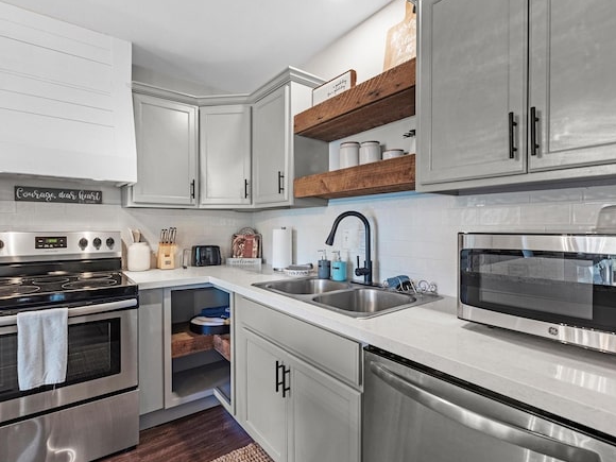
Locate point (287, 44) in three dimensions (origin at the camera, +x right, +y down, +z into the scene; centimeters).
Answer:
(-14, -130, 228)

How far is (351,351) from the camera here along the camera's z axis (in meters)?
1.19

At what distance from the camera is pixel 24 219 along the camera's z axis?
213 centimetres

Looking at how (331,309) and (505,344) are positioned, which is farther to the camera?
(331,309)

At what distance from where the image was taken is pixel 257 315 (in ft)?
5.67

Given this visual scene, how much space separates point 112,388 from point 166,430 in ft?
1.66

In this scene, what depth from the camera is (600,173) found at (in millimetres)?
909

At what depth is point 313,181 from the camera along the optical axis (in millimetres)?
1990

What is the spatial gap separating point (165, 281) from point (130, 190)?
757mm

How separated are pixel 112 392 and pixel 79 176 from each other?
127 cm

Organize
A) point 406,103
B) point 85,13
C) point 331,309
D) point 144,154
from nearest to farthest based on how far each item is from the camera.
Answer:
1. point 331,309
2. point 406,103
3. point 85,13
4. point 144,154

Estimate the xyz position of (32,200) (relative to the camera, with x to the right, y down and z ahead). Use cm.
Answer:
(-181, -20, 215)

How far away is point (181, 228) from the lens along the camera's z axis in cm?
275

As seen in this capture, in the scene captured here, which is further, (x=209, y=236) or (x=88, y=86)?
(x=209, y=236)

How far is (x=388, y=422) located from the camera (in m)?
1.07

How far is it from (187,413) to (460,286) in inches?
80.4

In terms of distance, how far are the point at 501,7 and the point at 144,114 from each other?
7.18 feet

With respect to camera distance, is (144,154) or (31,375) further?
(144,154)

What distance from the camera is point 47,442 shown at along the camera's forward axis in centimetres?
166

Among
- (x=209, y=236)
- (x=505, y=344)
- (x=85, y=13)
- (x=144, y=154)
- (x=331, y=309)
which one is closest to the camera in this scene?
(x=505, y=344)

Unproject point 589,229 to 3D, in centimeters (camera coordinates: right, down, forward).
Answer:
(100, 0, 118)

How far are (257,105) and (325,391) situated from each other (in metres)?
1.99

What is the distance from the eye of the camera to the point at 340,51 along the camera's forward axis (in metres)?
2.20
